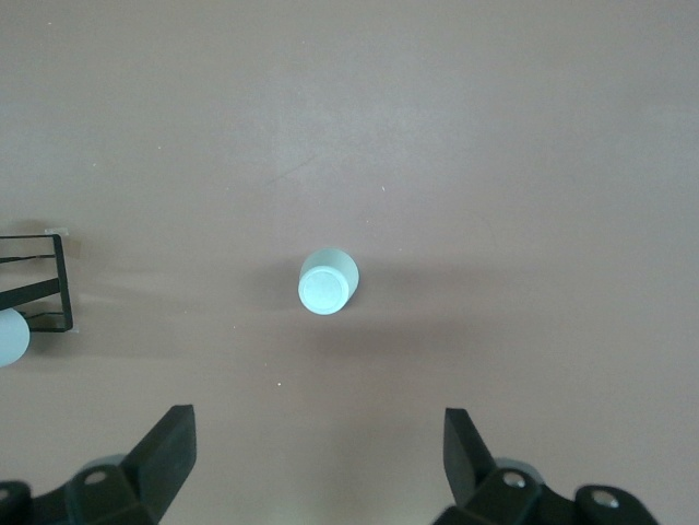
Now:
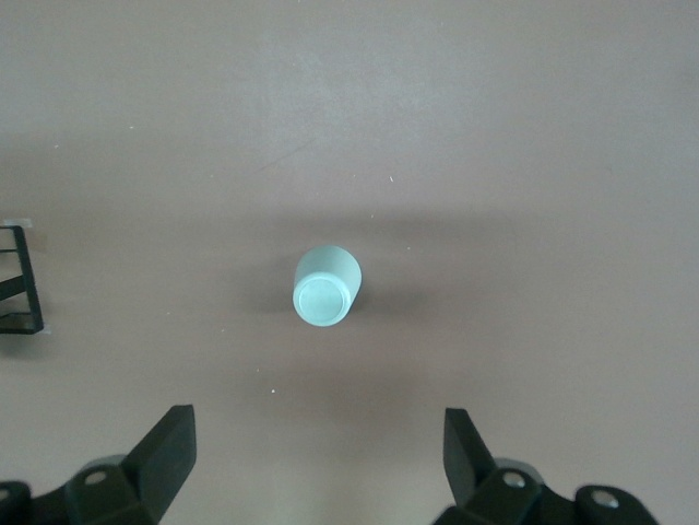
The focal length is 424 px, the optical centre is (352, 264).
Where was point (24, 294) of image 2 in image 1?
[58, 295]
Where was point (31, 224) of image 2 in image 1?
[67, 233]
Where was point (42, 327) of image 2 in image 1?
[71, 326]
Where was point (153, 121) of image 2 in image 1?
[178, 142]
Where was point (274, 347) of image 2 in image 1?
[281, 342]
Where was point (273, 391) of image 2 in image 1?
[279, 384]
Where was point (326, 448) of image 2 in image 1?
[328, 440]
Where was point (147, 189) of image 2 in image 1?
[171, 201]
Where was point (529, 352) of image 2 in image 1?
[512, 344]
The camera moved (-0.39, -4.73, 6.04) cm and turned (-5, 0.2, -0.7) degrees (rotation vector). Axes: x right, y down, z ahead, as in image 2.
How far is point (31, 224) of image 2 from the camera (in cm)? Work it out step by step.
Same point in image 1: (67, 233)
Lens distortion: small
Without the rotation = (67, 233) rotated by (5, -0.2, 0.7) degrees = (62, 192)
Parallax in y = 192 - 224 = -32 px
Pixels from centre = 192 - 264 = -72 px
Depth = (focal length * move down - pixels from centre * move ahead) / parallax = (424 * (-4.73) - (-72) * 6.04) / (-32) = (-2005.52 - (-434.88)) / (-32) = -1570.64 / (-32) = 49.1 cm
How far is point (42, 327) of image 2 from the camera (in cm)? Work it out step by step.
Same point in image 1: (71, 326)
Lens distortion: small
Without the rotation = (71, 326) rotated by (5, -0.2, 0.7) degrees = (71, 285)
Parallax in y = 285 - 327 = -42 px
Pixels from centre = 285 - 264 = 21 px
Depth = (focal length * move down - pixels from centre * move ahead) / parallax = (424 * (-4.73) - 21 * 6.04) / (-42) = (-2005.52 - 126.84) / (-42) = -2132.36 / (-42) = 50.8 cm
